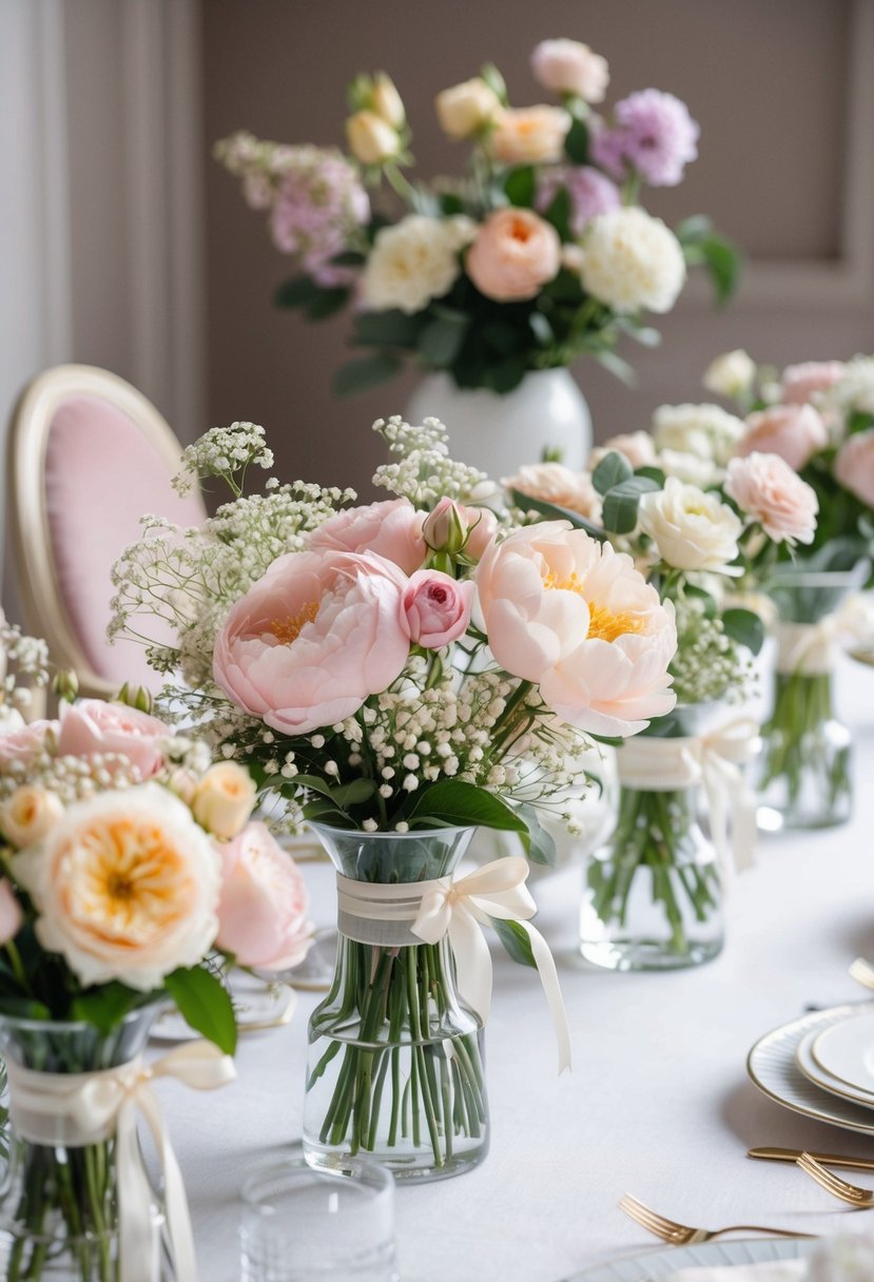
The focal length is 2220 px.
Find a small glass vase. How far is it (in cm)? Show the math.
Pixel: (393, 1027)
Edges: (388, 832), (399, 1179)
Apparent size = sqrt((399 - 388)**2 + (1179 - 832)**2) = 347 px
Actual size ~ 17.4 cm
Distance from the camera = focal length * actual size / apparent size = 2220 * 17.4 / 347 = 111.3 cm
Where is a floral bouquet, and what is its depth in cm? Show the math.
Pixel: (402, 741)
Edges: (375, 428), (452, 1172)
Apparent size = sqrt((452 - 375)**2 + (1172 - 428)**2) = 748 px
Actual size ~ 37.2 cm
Distance from the camera = focal length * actual size / apparent size = 2220 * 37.2 / 748 = 110.4 cm
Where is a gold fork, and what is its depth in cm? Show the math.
Pixel: (685, 1229)
Edges: (619, 1209), (814, 1235)
Apparent size = sqrt((814 - 619)**2 + (1235 - 1209)**2) = 197 px
Actual size ~ 9.6 cm
Distance from the camera = focal length * actual size / apparent size = 2220 * 9.6 / 197 = 108.2 cm
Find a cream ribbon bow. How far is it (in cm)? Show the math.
Pixel: (471, 943)
Edges: (451, 878), (569, 1066)
Apparent size = sqrt((569 - 451)**2 + (1066 - 878)**2) = 222 px
Actual size ~ 11.2 cm
Distance from the camera = focal length * actual size / apparent size = 2220 * 11.2 / 222 = 112.0 cm
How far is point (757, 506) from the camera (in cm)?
135.6
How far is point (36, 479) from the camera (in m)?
2.068
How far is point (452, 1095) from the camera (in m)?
1.124
